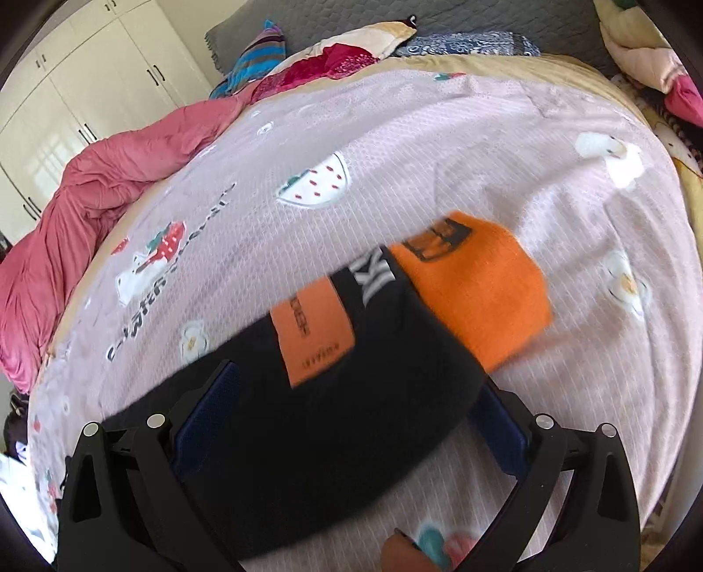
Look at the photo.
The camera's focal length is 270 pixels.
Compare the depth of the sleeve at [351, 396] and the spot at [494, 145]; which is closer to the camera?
The sleeve at [351, 396]
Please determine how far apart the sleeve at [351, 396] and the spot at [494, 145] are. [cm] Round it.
Roughly 20 cm
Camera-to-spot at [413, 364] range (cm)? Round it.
Roughly 9 cm
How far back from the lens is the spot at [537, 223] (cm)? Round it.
Roughly 11 cm
